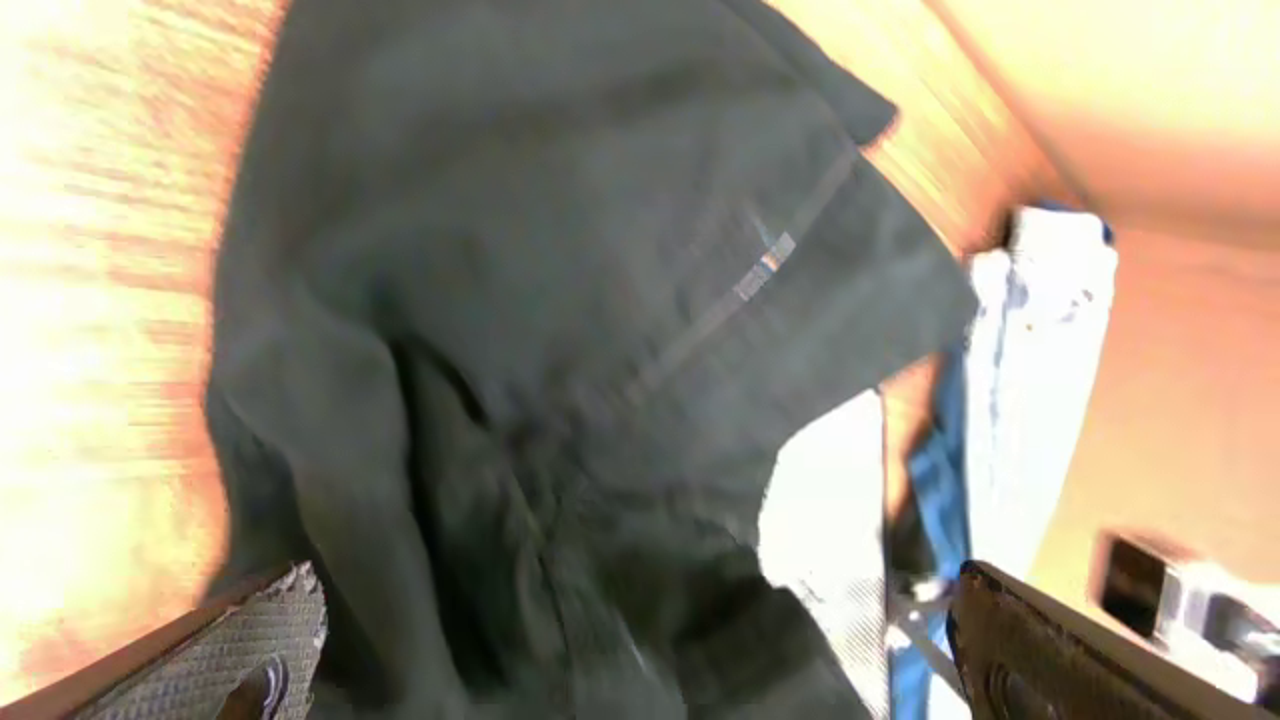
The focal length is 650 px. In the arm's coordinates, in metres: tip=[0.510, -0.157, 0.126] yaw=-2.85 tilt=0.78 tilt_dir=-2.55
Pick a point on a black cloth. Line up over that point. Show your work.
Black cloth: at (581, 263)
Going straight down, the gripper lands at: (374, 425)
Offset right in the picture: about 0.061 m
Offset up in the picture: about 0.038 m
Picture right, in the arm's axes = (cos(yaw), sin(yaw)) = (cos(-2.85), sin(-2.85)) = (-0.958, -0.287)
Picture up, in the arm's axes = (-sin(yaw), cos(yaw)) = (0.287, -0.958)
Move = offset right * picture right + offset up * picture up = 0.061 * (-0.958, -0.287) + 0.038 * (0.287, -0.958) = (-0.048, -0.054) m
New position = tip + move = (0.510, -0.157) + (-0.048, -0.054) = (0.462, -0.211) m
Distance to move = sqrt((-0.048)^2 + (-0.054)^2) = 0.072 m
Lined up already (within 0.02 m)? 0.072 >= 0.02, so no
